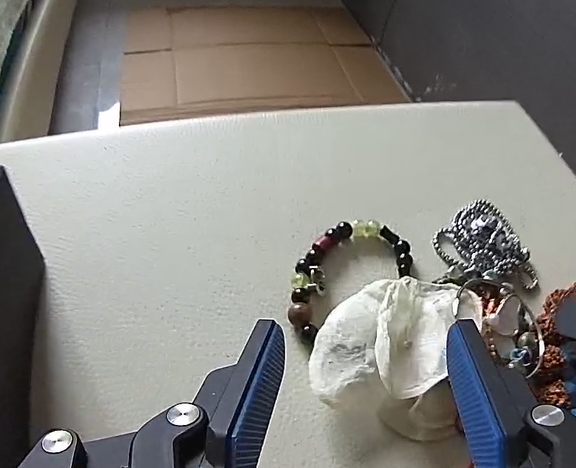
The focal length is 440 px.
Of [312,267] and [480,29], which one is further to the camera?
[480,29]

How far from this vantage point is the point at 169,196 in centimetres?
20.5

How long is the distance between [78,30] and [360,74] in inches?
30.66

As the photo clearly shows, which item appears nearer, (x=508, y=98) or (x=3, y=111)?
(x=3, y=111)

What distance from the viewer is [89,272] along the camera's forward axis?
0.177 metres

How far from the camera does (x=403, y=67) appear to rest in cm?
102.9

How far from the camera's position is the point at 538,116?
0.652 m

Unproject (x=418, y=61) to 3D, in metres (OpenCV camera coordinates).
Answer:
(0.302, -0.414, 0.967)

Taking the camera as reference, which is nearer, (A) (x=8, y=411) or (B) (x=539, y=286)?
(A) (x=8, y=411)

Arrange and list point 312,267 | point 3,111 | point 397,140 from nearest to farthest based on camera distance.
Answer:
1. point 312,267
2. point 397,140
3. point 3,111

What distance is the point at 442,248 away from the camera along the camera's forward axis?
21.0 centimetres

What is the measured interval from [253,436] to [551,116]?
737 millimetres

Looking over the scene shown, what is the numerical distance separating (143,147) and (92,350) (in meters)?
0.109

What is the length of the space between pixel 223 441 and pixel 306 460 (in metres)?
0.087

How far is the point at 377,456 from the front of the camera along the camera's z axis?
0.150 metres

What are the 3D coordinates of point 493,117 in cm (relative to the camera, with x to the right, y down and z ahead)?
(14.2, -8.2, 27.8)

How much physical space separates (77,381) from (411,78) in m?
1.028

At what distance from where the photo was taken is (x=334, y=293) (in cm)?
19.0

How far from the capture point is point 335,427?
6.11 inches

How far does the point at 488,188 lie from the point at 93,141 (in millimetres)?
225

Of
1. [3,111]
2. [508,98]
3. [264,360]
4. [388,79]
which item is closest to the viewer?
[264,360]

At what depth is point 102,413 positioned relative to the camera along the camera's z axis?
145mm

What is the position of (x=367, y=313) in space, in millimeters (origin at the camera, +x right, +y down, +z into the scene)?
(29, 30, 162)
